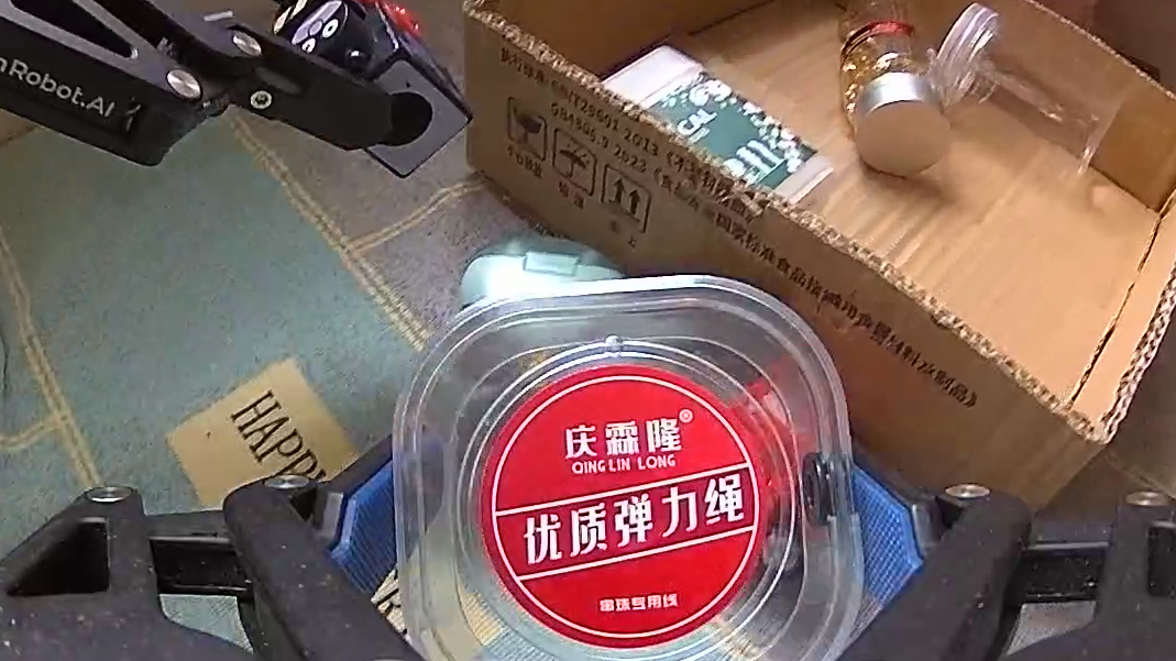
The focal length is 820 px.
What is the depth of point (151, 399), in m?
0.25
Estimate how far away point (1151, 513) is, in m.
0.08
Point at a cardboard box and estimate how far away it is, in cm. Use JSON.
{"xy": [990, 303], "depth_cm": 30.0}
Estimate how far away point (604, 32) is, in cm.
34.9
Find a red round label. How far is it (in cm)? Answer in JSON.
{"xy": [624, 511], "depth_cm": 11.0}
